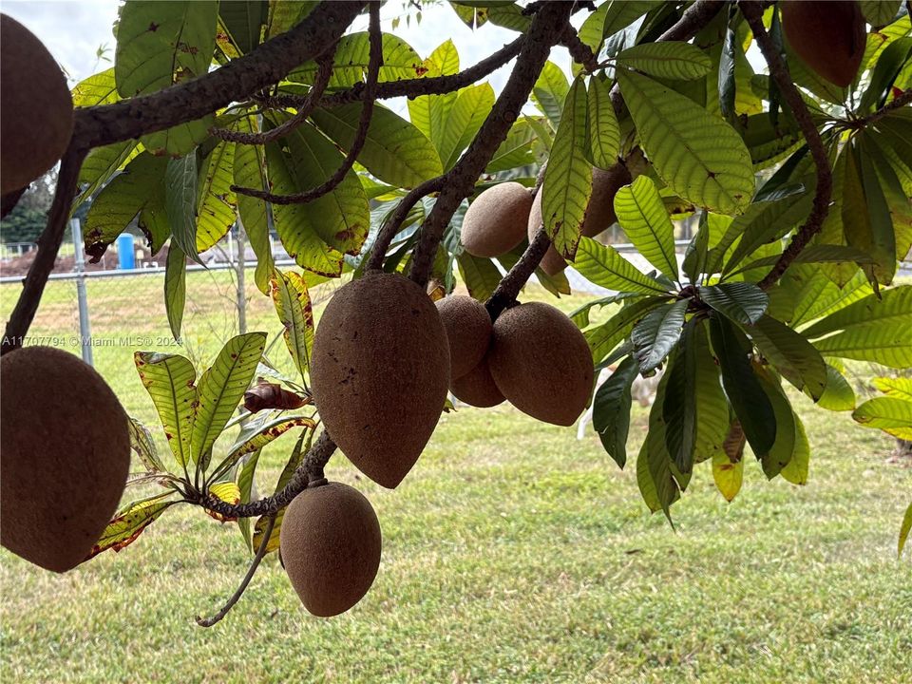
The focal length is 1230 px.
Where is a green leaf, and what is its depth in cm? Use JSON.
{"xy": [568, 175], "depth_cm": 108.7}
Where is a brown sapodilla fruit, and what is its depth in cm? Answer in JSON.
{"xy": [381, 372], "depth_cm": 83.2}
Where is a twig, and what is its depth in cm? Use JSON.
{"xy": [411, 85], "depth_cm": 98.8}
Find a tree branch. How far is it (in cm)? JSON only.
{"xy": [286, 493], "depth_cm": 112.7}
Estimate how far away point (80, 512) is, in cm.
71.5
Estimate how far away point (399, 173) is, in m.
1.163
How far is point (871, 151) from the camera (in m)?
1.443
